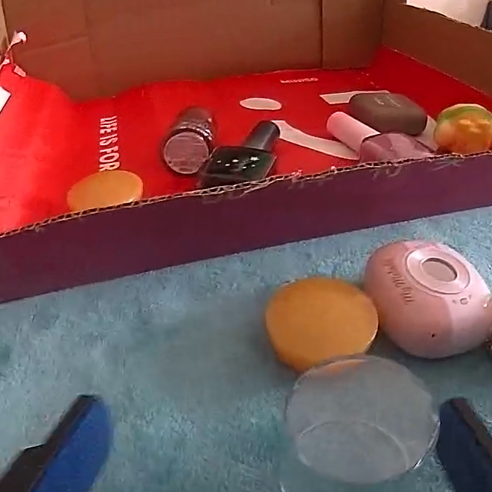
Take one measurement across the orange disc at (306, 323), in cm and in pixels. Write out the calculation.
True size ≈ 3.8 cm
Endpoints: (267, 336), (373, 303)
Size in pixels = sqrt((373 - 267)^2 + (336 - 303)^2) = 111 px
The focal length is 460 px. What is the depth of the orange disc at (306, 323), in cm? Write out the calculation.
Depth = focal length * true size / size in pixels = 460 * 3.8 / 111 = 15.7 cm
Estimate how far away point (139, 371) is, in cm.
15.1
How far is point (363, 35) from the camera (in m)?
0.398
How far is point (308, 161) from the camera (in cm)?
25.8
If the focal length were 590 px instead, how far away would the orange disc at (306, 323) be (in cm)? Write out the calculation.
Depth = focal length * true size / size in pixels = 590 * 3.8 / 111 = 20.2 cm
